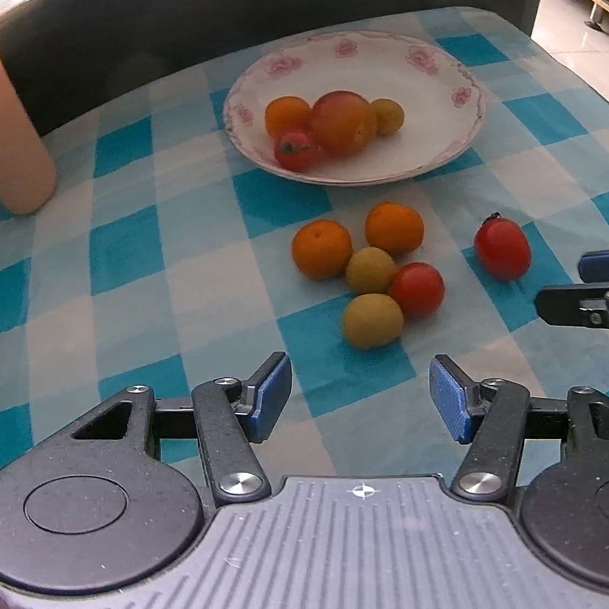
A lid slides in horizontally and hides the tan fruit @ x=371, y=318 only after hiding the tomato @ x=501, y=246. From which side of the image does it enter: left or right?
right
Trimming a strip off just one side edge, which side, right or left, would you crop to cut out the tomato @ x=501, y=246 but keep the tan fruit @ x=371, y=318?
right
